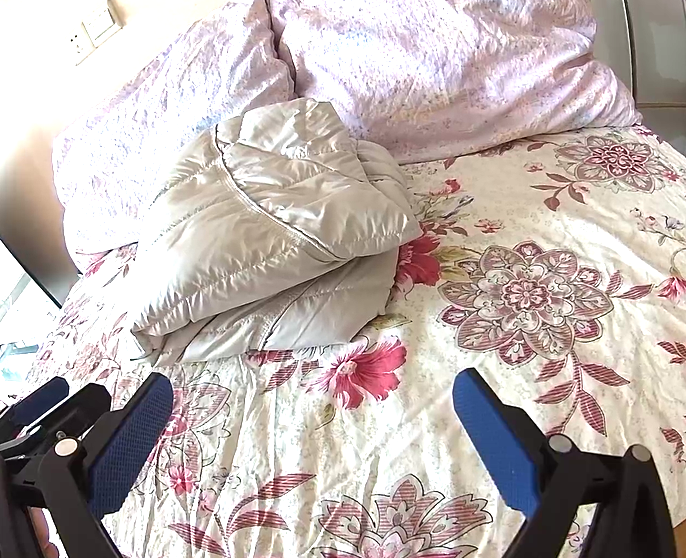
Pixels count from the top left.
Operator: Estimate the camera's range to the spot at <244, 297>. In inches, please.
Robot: 10 inches
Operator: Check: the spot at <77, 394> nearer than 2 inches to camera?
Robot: no
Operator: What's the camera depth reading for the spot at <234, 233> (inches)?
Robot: 10 inches
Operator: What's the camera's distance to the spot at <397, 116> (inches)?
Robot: 17 inches
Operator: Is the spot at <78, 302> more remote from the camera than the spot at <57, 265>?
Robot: no
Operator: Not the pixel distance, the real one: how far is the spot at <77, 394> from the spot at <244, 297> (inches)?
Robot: 6 inches
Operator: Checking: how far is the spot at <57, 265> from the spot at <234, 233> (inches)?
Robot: 45 inches
